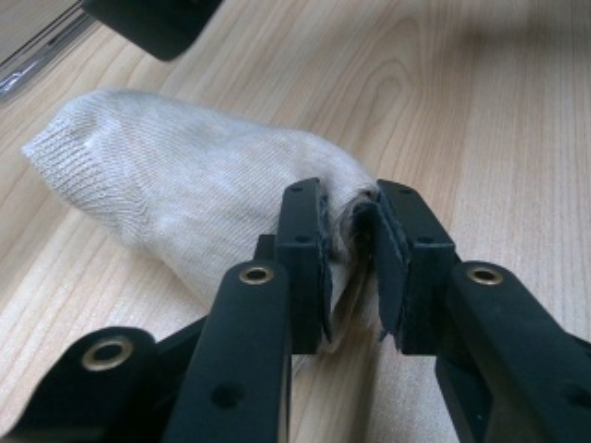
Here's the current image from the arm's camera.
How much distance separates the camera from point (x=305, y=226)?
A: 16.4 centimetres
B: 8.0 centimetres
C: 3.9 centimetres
B: 8.0 centimetres
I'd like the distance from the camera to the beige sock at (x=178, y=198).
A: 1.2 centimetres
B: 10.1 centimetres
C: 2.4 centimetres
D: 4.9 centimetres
B: 10.1 centimetres
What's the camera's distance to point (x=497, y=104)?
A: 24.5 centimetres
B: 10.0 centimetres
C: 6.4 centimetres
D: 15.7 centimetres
D: 15.7 centimetres
